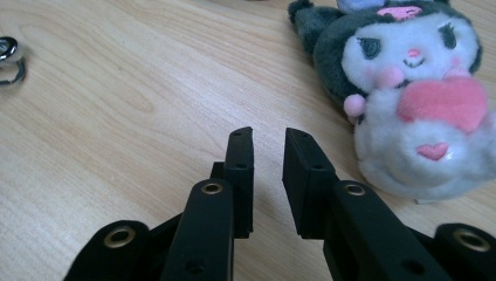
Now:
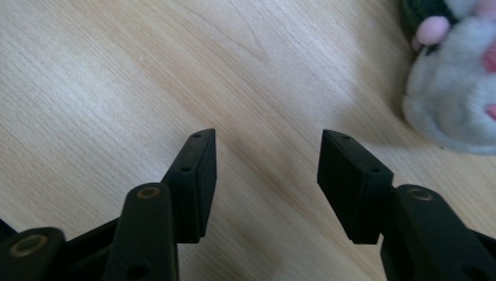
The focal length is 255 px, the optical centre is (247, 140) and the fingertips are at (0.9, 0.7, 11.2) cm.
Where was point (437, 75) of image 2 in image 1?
[372, 136]
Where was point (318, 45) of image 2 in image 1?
[271, 137]
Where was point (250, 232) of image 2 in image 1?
out of view
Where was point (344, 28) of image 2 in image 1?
[289, 120]
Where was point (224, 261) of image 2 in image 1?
out of view
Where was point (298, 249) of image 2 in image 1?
out of view
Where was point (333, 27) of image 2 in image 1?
[280, 121]
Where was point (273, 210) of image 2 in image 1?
out of view
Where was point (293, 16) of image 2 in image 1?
[244, 119]
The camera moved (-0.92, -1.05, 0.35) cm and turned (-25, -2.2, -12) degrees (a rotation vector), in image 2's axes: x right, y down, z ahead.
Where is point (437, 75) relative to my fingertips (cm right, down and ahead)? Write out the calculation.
Same point in image 1: (372, 136)
Lens distortion: small
Corrected for the turn = (372, 136) rotated by (25, 2.2, 12) degrees = (406, 48)
Disparity in x = 406 - 437 = -31 px
Pixels from centre = 406 - 247 = 159 px
Depth = (focal length * move right - pixels from centre * move ahead) / disparity = (255 * (-0.92) - 159 * 0.35) / (-31) = (-234.6 - 55.65) / (-31) = -290.25 / (-31) = 9.4 cm
Right of the camera = (x - centre x) * depth / focal length = (437 - 247) * 9.4 / 255 = 7.0 cm
Down from the camera = (y - centre y) * depth / focal length = (75 - 140) * 9.4 / 255 = -2.4 cm
Offset = (right, down, depth) - fingertips = (7.0, -2.4, 9.4) - (0.9, 0.7, 11.2) = (6.1, -3.1, -1.8) cm
Between the fingers? no
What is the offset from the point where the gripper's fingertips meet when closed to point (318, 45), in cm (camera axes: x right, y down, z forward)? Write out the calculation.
Same point in image 1: (271, 137)
Lens distortion: small, but the parallax is too slight for a reliable depth
Depth by eye ≈ 11.9 cm
Right of the camera = (x - centre x) * depth / focal length = (318 - 247) * 11.9 / 255 = 3.3 cm
Down from the camera = (y - centre y) * depth / focal length = (45 - 140) * 11.9 / 255 = -4.4 cm
Offset = (right, down, depth) - fingertips = (3.3, -4.4, 11.9) - (0.9, 0.7, 11.2) = (2.4, -5.1, 0.7) cm
Between the fingers? no
